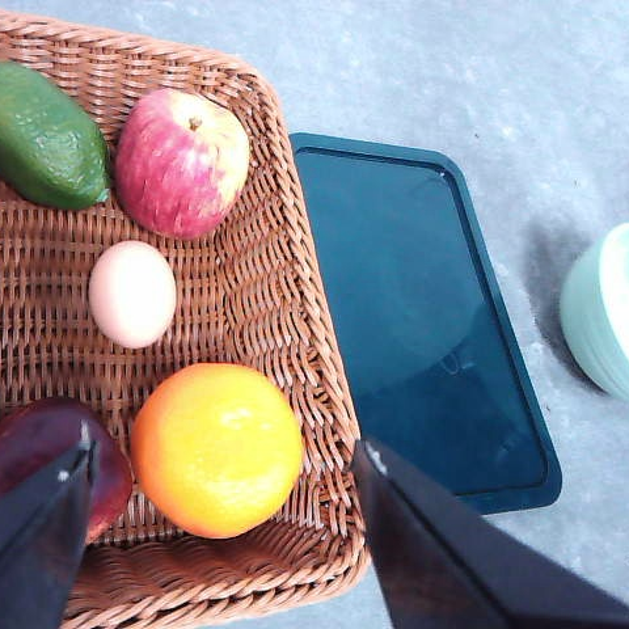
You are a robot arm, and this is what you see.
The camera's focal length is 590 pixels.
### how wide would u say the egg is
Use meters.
about 0.043 m

